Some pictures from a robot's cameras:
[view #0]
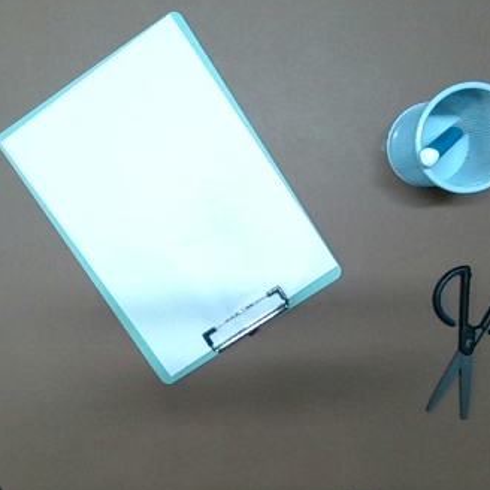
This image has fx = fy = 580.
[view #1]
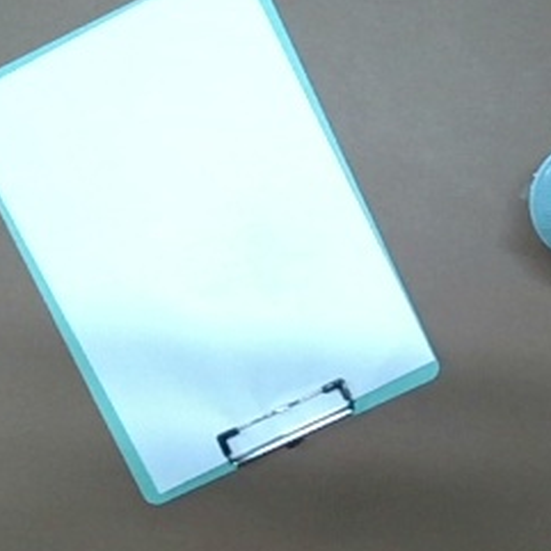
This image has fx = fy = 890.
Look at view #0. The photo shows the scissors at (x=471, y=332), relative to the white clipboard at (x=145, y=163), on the right.
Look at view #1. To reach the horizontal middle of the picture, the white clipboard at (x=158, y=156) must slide right.
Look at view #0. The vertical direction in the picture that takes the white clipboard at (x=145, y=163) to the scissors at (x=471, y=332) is down.
